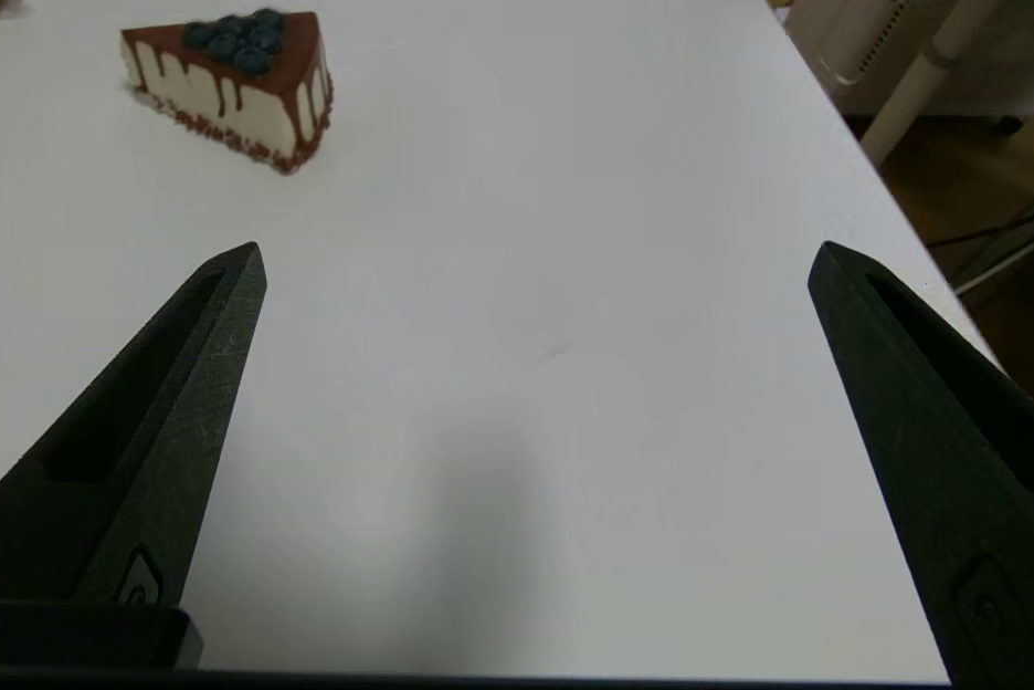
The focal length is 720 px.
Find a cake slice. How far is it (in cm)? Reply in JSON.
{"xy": [229, 72], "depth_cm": 31.3}
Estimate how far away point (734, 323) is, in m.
0.32
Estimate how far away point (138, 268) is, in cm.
30.0
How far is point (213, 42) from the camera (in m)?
0.32
